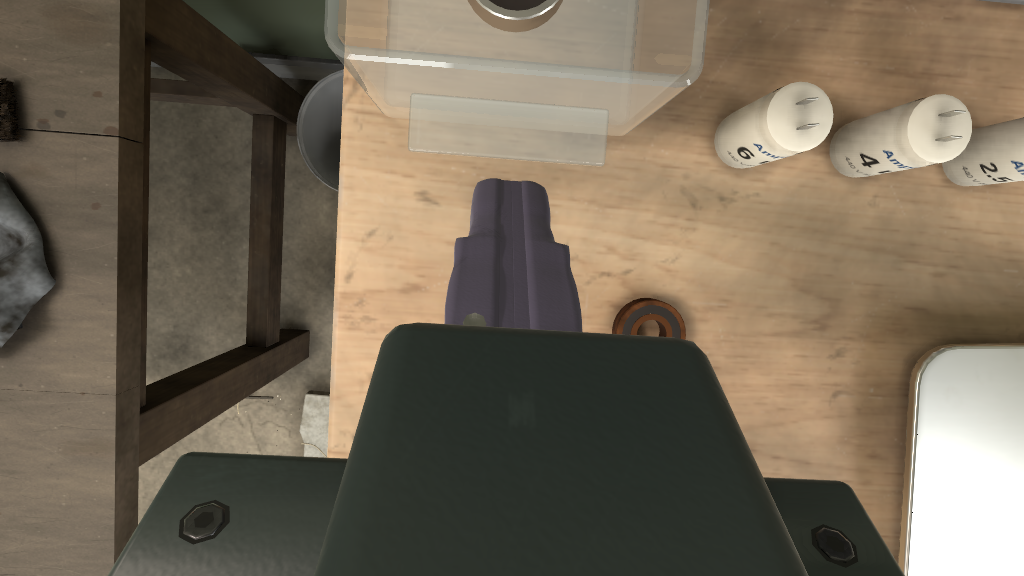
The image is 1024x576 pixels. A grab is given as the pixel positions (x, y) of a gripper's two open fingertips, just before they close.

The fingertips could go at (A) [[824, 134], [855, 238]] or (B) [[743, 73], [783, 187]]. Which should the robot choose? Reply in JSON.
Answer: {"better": "B", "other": "finger_hits_object"}

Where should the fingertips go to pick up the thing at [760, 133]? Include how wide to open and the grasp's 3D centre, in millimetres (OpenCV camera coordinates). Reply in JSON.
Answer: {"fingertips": [[752, 74], [789, 180]], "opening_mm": 50, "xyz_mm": [116, -72, 242]}

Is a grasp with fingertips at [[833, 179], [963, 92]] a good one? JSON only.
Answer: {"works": true}

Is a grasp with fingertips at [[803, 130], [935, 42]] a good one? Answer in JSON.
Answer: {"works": false, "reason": "slips"}

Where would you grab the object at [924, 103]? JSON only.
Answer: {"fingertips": [[889, 83], [908, 192]]}

